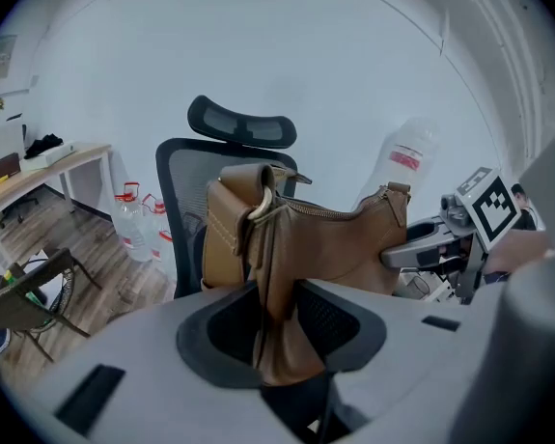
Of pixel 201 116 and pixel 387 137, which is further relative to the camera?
pixel 387 137

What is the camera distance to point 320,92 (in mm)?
544

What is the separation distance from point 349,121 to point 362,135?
0.116 meters

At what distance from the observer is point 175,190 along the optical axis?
0.389 m

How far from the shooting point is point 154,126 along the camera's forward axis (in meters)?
0.560

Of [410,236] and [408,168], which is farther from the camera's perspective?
[408,168]

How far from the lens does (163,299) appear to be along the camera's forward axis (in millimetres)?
716

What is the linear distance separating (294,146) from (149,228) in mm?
902

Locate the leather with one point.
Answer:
[277, 285]

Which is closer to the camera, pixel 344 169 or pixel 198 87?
pixel 198 87

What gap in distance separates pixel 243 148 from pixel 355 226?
507 millimetres

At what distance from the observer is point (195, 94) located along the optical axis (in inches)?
20.12

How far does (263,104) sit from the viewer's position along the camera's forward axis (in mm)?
574

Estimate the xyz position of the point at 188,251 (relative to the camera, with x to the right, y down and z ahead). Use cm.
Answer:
(-26.7, 9.2, 40.0)

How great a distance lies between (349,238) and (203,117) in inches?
17.77

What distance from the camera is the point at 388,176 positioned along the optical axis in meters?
0.682

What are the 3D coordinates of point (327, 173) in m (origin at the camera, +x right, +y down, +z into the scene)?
(0.293, -0.281, 0.791)

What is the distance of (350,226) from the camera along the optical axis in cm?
15.4
